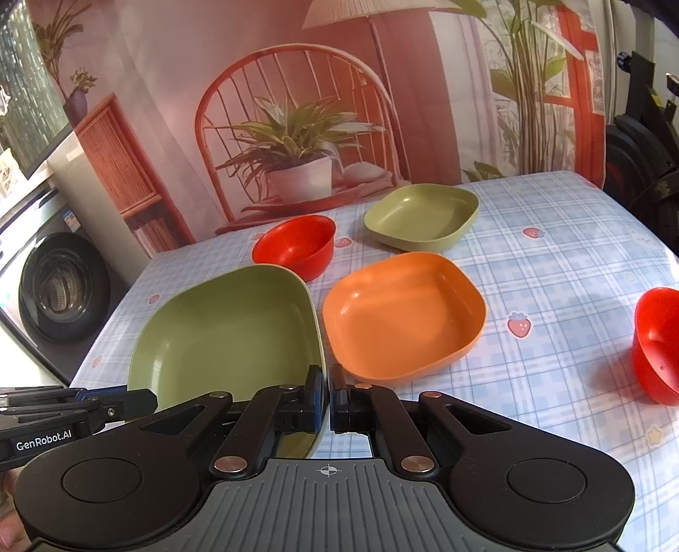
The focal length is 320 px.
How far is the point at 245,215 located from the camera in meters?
0.733

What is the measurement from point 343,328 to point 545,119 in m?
0.616

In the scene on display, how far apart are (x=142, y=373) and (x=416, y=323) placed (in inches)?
10.05

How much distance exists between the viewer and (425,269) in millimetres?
345

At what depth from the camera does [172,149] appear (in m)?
0.611

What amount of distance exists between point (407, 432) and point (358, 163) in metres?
0.636

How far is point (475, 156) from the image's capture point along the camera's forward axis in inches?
22.57

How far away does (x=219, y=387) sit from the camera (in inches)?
7.20

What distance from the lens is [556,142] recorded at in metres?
0.491

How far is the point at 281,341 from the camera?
189 millimetres

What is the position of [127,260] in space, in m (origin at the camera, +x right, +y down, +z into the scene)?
(-1.012, -0.186, 1.392)

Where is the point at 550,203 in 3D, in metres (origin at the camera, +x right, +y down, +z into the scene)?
(0.350, -0.145, 0.387)

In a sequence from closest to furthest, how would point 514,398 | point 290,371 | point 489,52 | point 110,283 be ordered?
point 290,371 < point 514,398 < point 489,52 < point 110,283

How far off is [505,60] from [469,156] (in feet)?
0.771

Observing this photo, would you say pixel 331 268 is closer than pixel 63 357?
Yes

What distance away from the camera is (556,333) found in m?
0.249

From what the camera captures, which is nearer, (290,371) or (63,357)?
(290,371)

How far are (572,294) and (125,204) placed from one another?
0.961 meters

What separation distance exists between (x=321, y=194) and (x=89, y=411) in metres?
0.623

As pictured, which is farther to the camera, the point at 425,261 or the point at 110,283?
the point at 110,283

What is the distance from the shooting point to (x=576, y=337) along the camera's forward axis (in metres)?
0.236

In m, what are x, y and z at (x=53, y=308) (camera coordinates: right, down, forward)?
(-1.378, 0.058, 1.161)

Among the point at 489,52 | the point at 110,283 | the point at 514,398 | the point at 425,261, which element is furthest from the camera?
the point at 110,283
